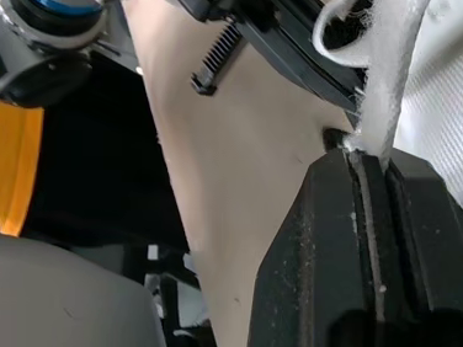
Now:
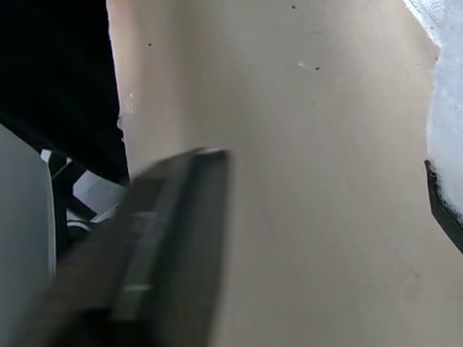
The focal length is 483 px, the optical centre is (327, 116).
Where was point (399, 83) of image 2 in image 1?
hidden
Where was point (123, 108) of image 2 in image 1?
[193, 245]
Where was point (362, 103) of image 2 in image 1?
hidden
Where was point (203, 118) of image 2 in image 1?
[250, 253]
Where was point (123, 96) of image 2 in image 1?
[191, 234]
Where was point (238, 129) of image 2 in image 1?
hidden
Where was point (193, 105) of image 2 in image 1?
[242, 241]
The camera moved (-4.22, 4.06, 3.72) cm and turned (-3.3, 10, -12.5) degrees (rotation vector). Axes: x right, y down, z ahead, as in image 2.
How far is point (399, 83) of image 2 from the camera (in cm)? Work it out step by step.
In image 1: hidden, so can't triangulate
Estimated depth ≈ 15.5 cm
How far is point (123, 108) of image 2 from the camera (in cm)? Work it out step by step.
In image 1: (193, 245)
Lens distortion: small
With the camera's turn undone = (193, 245) rotated by (3.3, -10, 12.5) degrees = (76, 181)
Parallax in y = 181 - 108 = 73 px
Pixels from centre = 181 - 116 = 65 px
Depth = (focal length · move down - pixels from centre · move ahead) / parallax = (483 · 4.06 - 65 · 3.72) / 73 = (1960.98 - 241.8) / 73 = 1719.18 / 73 = 23.6 cm
